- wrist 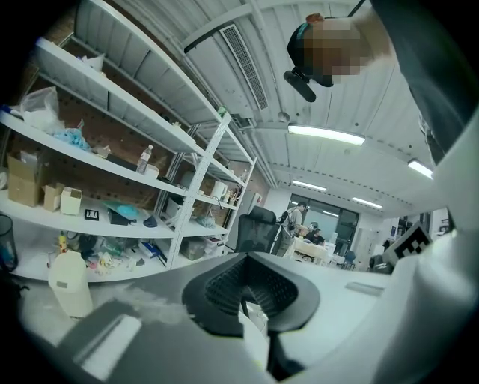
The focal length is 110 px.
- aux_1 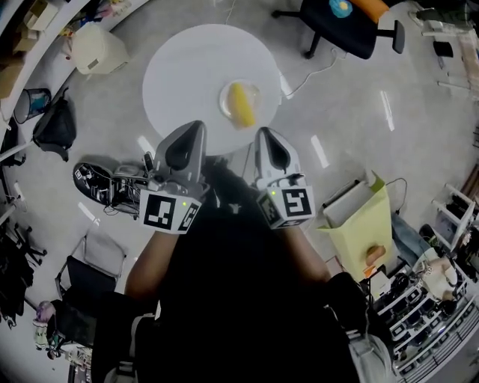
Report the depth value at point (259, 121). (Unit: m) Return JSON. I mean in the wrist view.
{"answer_m": 2.10}

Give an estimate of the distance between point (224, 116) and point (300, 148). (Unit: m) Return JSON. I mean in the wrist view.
{"answer_m": 2.07}

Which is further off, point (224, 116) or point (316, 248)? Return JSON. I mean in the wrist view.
{"answer": "point (316, 248)"}

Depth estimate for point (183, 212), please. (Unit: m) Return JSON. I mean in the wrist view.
{"answer_m": 0.98}

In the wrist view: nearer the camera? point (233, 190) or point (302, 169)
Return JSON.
{"answer": "point (233, 190)"}

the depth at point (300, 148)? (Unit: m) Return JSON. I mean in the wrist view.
{"answer_m": 2.41}

